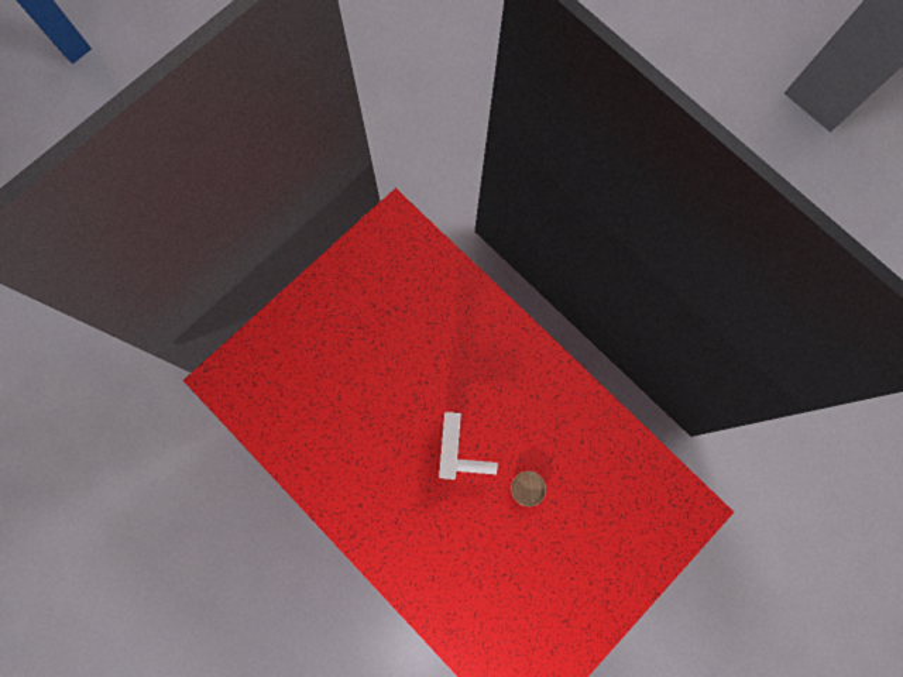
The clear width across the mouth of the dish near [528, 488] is 5.6 cm.
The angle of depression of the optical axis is 78°.
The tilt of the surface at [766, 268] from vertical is 0°.
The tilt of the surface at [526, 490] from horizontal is 0°.
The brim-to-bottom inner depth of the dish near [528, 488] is 1.4 cm.
